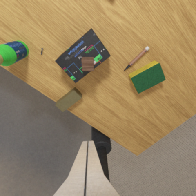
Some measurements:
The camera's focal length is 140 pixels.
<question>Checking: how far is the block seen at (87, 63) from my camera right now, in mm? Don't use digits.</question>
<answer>three hundred fifty millimetres</answer>
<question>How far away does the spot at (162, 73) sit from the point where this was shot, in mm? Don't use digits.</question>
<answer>four hundred forty-five millimetres</answer>
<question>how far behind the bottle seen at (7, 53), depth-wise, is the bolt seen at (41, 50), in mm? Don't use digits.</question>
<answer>ninety-five millimetres</answer>
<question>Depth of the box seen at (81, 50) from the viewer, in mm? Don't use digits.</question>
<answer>three hundred sixty-four millimetres</answer>
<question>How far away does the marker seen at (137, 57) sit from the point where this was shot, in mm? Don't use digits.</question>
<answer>four hundred forty-seven millimetres</answer>
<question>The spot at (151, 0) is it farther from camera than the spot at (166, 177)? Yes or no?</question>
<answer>no</answer>
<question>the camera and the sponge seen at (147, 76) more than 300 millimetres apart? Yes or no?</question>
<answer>yes</answer>
